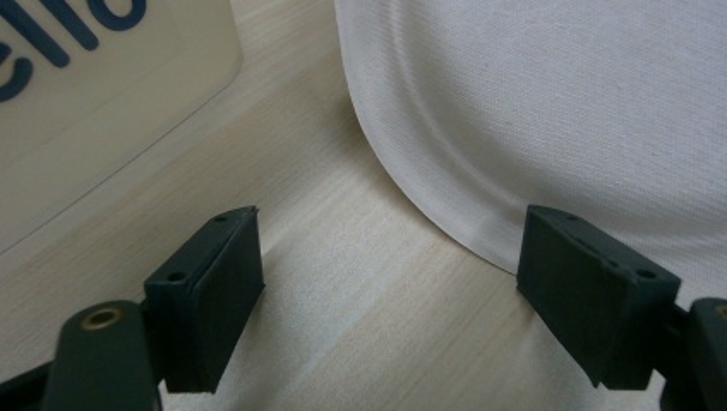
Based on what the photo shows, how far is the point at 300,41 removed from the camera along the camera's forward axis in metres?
0.159

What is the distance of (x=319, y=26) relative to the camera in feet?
0.540

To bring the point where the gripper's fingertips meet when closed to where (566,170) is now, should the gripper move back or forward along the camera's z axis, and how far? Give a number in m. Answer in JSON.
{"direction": "back", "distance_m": 0.020}

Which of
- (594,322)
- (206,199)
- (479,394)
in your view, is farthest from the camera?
(206,199)

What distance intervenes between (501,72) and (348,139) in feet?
0.179

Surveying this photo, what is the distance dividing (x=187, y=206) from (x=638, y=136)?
0.130m

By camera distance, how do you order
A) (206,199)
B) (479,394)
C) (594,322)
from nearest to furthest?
1. (594,322)
2. (479,394)
3. (206,199)

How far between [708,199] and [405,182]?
7.6 cm

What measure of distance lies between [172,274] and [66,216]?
0.080m

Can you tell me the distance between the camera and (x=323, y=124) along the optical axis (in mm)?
136

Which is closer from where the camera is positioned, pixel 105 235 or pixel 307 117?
pixel 105 235

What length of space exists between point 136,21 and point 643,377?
0.458 ft

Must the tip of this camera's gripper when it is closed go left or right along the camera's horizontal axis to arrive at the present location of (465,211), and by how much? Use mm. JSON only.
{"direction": "right", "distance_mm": 21}

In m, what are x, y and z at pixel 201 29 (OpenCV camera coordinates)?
(-0.051, -0.055, 0.116)

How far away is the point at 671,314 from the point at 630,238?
0.113 ft

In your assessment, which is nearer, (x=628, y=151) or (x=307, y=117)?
(x=628, y=151)

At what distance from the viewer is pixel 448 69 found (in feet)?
0.340

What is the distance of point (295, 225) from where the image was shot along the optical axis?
116mm

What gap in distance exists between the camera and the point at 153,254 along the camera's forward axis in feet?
0.360

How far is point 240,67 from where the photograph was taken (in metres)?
0.150

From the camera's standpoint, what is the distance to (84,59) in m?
0.093

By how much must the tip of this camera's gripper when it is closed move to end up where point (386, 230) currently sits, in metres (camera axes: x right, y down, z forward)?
(-0.002, 0.000, 0.002)

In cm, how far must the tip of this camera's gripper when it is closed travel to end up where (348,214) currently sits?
1.6

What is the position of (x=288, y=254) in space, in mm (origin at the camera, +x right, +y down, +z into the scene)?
(-22, 14, 111)

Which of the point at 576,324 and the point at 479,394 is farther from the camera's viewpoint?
the point at 479,394

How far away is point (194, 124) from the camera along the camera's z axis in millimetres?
134

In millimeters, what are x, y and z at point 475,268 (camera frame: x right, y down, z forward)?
(33, 18, 110)
